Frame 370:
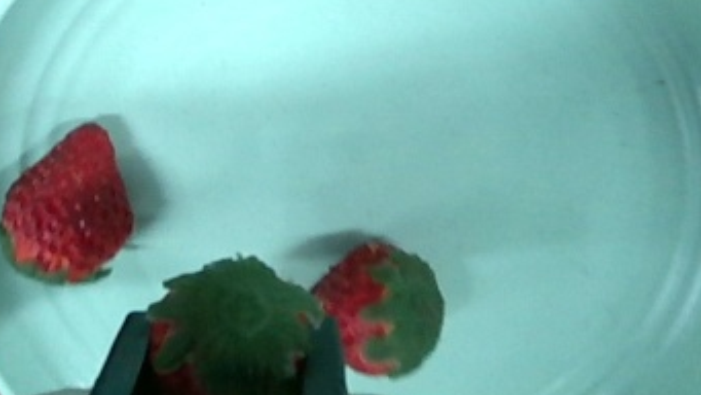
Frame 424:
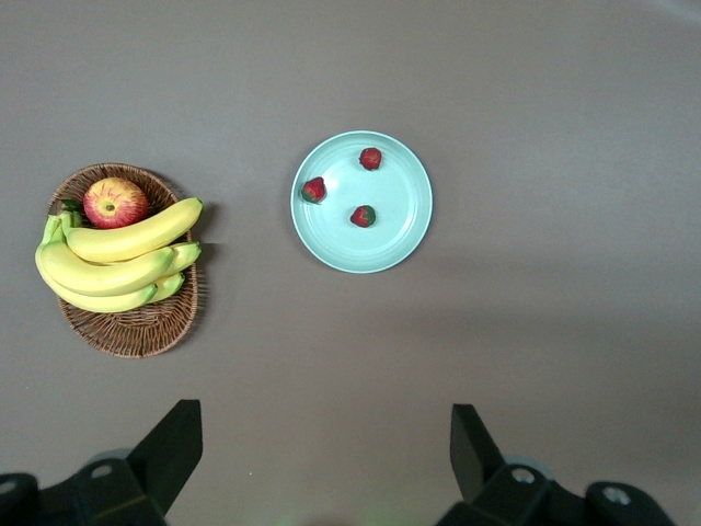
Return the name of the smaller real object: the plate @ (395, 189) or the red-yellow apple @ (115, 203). The red-yellow apple
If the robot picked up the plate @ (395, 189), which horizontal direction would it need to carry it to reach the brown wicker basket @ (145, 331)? Left
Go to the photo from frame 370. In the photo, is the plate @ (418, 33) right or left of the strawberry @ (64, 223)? Right
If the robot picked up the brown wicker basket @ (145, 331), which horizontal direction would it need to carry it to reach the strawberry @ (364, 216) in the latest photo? Right
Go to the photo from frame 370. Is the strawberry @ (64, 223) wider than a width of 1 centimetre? Yep
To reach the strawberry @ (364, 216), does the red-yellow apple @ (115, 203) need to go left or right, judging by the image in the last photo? Right
